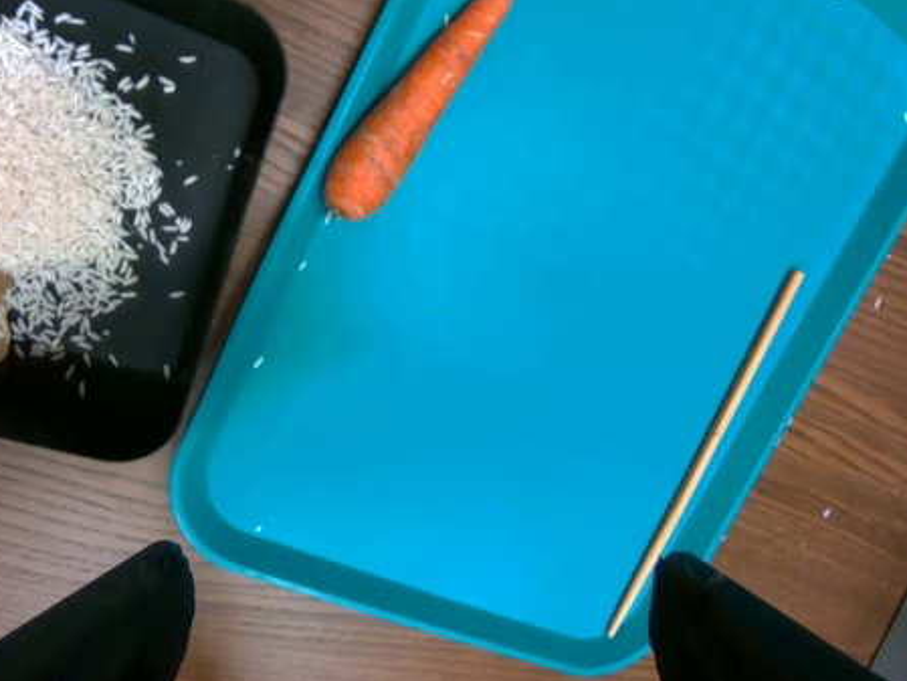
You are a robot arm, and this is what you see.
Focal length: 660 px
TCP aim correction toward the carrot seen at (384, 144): Left by 1.6 cm / up by 2.6 cm
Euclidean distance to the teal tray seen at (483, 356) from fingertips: 24.6 cm
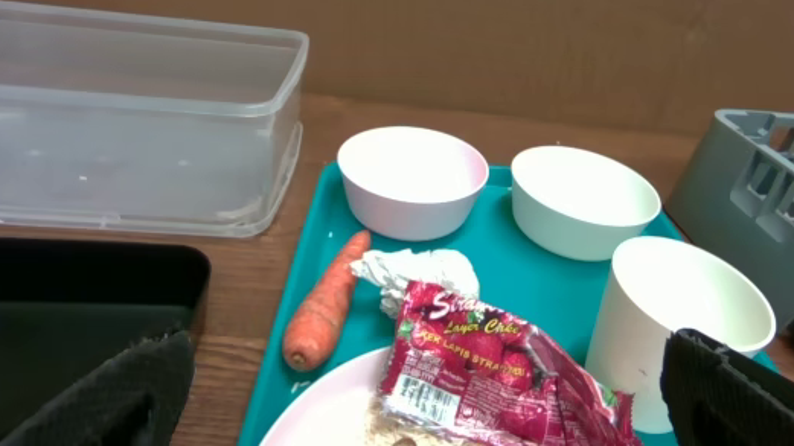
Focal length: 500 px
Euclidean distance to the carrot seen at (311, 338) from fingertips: 18.0 cm
